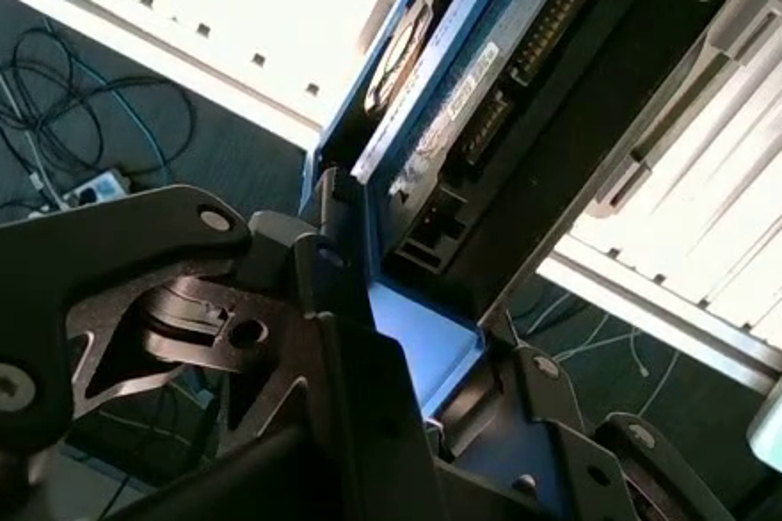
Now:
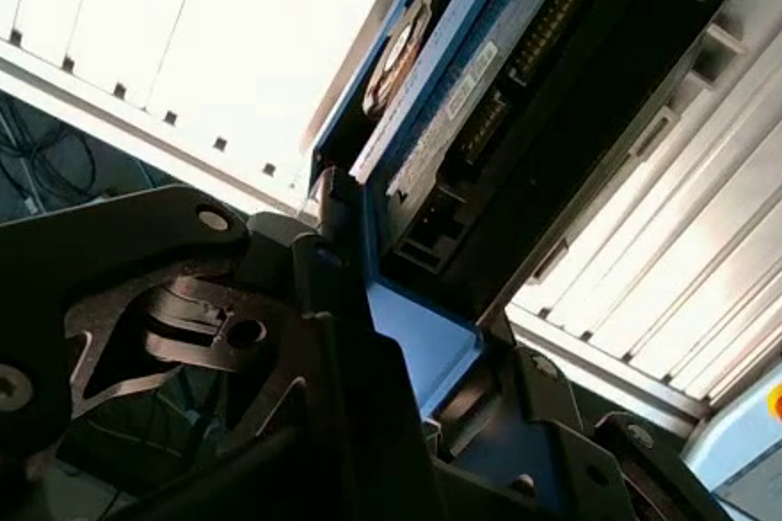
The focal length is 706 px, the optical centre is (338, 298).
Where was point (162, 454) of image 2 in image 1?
[171, 440]
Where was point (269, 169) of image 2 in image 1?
[312, 89]
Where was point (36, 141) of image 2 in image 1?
[42, 113]
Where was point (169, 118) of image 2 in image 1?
[202, 30]
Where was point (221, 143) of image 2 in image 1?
[259, 59]
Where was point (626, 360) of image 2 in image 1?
[703, 305]
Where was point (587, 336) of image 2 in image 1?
[660, 279]
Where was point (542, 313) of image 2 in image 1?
[612, 253]
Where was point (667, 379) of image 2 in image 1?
[747, 328]
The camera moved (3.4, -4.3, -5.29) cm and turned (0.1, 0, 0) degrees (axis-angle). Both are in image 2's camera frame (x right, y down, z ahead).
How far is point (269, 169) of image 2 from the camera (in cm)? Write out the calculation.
Match in image 1: (312, 89)
Lens distortion: small
Without the rotation = (312, 89) rotated by (-0.1, 0, 0) degrees = (312, 90)
Shift in y = 90 − 169 = -79 px
Pixels from centre = 90 − 298 = -208 px
Depth = (focal length × move down − pixels from centre × move ahead) / shift = (706 × (-4.3) − (-208) × (-5.29)) / (-79) = (-3035.8 − 1100.32) / (-79) = -4136.12 / (-79) = 52.4 cm
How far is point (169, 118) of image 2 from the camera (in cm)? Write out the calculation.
Match in image 1: (202, 30)
Lens distortion: small
Without the rotation = (202, 30) rotated by (-0.1, 0, 0) degrees = (202, 31)
Shift in y = 31 − 118 = -87 px
Pixels from centre = 31 − 298 = -267 px
Depth = (focal length × move down − pixels from centre × move ahead) / shift = (706 × (-4.3) − (-267) × (-5.29)) / (-87) = (-3035.8 − 1412.43) / (-87) = -4448.23 / (-87) = 51.1 cm
